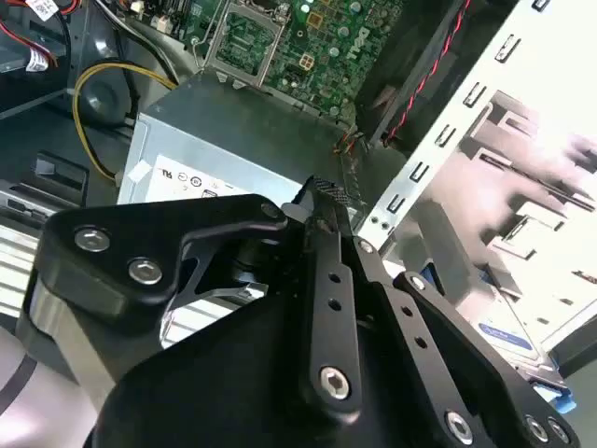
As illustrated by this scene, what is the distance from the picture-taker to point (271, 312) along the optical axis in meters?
0.09

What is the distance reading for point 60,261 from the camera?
0.226 feet

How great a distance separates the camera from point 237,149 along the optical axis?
0.21 metres

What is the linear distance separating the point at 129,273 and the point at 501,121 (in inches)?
13.35

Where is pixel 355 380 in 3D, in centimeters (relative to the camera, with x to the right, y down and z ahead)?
(1.1, 2.9, 6.8)

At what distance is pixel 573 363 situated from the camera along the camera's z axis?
1728 mm

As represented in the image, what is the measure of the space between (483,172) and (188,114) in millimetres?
292

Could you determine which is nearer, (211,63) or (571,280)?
(211,63)

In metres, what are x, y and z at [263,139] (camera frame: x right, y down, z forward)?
(-0.022, -0.054, 0.243)

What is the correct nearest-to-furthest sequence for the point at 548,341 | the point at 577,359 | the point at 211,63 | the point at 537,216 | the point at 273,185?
the point at 273,185
the point at 211,63
the point at 537,216
the point at 548,341
the point at 577,359

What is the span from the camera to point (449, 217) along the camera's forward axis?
39.8 cm

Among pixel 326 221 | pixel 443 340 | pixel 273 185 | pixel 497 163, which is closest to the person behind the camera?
pixel 443 340

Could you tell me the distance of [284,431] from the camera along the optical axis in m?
0.06

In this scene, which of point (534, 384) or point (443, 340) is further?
point (534, 384)

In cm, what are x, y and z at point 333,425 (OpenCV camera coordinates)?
(0.6, 3.4, 6.1)

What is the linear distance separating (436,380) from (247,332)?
4.0cm

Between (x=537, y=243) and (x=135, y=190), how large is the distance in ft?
1.32

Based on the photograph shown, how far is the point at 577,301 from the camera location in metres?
0.46

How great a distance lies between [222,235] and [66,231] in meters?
0.04

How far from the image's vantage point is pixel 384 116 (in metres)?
0.19

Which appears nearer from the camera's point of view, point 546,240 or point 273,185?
point 273,185

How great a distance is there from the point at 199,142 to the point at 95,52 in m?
0.20

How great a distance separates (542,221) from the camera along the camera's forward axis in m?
0.39
